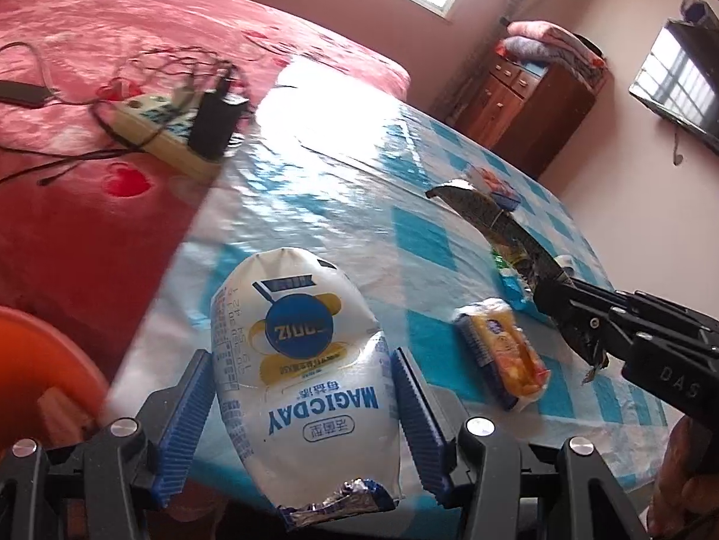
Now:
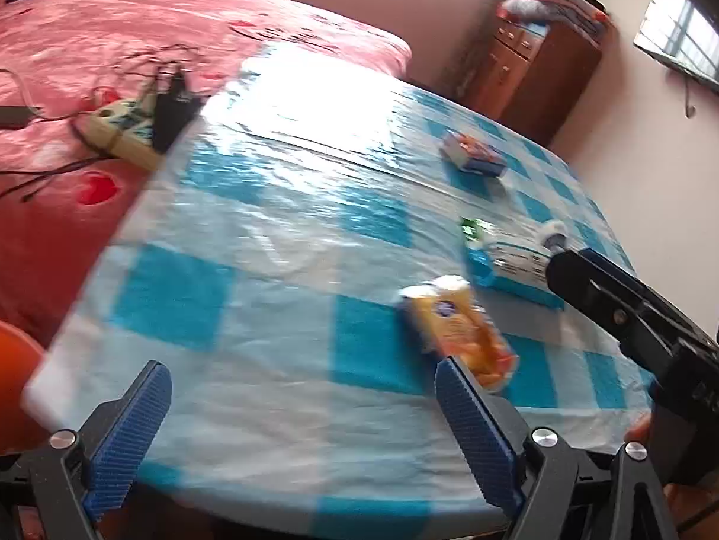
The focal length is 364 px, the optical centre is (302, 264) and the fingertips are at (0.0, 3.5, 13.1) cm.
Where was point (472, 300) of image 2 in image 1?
[512, 320]
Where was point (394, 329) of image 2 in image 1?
[455, 344]
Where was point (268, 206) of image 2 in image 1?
[334, 219]
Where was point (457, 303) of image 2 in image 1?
[502, 322]
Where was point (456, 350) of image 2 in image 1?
[508, 363]
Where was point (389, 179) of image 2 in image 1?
[427, 205]
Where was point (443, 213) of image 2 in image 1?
[476, 242]
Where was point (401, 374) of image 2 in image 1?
[466, 383]
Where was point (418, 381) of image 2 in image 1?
[479, 390]
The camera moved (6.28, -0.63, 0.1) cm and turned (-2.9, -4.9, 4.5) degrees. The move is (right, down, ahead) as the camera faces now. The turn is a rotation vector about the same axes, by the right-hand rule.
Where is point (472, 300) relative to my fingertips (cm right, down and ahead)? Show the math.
In image 1: (512, 320)
Lens distortion: too large to triangulate
Depth ≈ 21.2 cm
Right of the camera ≈ 10.7 cm
Down from the camera ≈ 2.2 cm
Offset = (right, down, depth) − fingertips = (10.7, 2.2, 21.2) − (0.0, 3.5, 13.1) = (10.7, -1.3, 8.1) cm
If I closed now, would that point be between the fingertips? no
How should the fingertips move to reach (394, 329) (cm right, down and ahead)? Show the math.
In image 1: (455, 344)
Lens distortion: too large to triangulate
Depth ≈ 20.1 cm
Right of the camera ≈ 5.3 cm
Down from the camera ≈ 3.7 cm
Offset = (right, down, depth) − fingertips = (5.3, 3.7, 20.1) − (0.0, 3.5, 13.1) = (5.3, 0.2, 7.0) cm
If I closed now, would that point be between the fingertips? no
